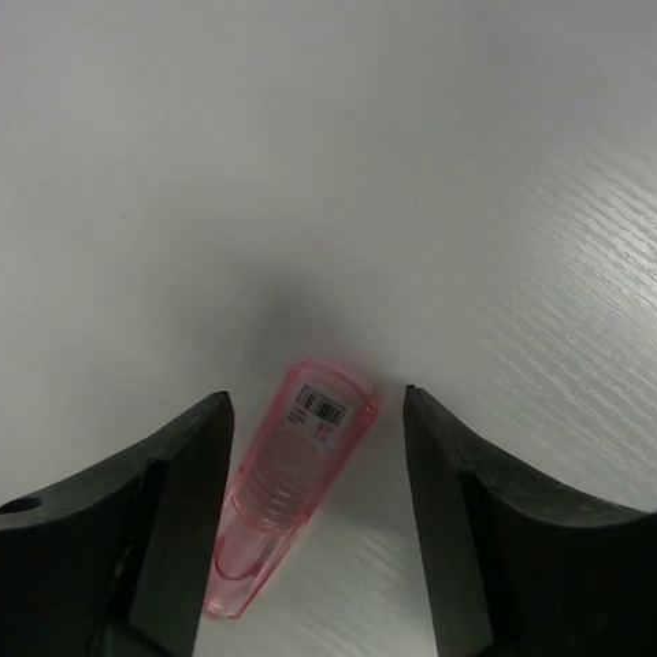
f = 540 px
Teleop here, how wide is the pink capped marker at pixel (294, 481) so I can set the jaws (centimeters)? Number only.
2.4

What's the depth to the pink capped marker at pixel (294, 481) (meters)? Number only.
0.144

